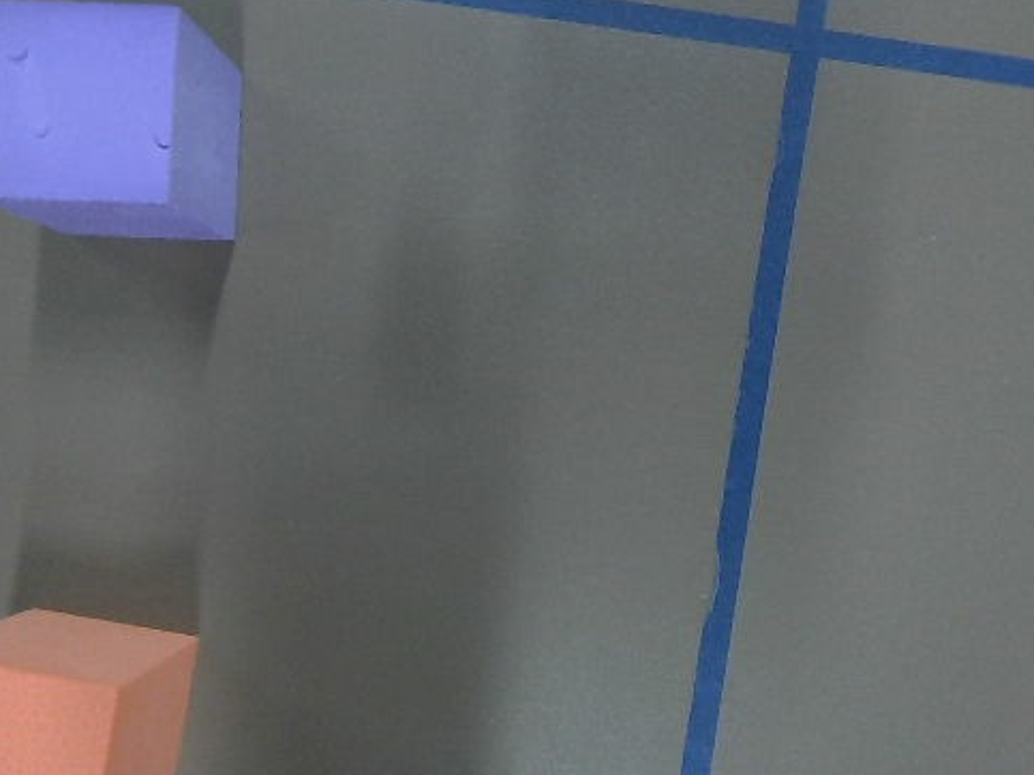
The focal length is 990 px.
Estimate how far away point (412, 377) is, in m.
0.350
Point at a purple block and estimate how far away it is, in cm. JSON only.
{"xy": [105, 105], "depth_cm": 29.4}
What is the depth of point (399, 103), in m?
0.353
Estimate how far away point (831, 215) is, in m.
0.349
